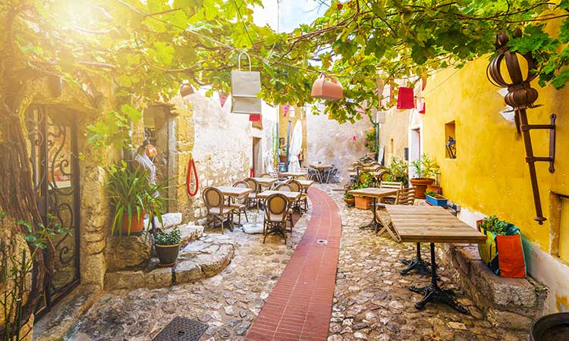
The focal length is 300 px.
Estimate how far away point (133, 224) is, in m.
3.697
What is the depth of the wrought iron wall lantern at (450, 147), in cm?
505.1
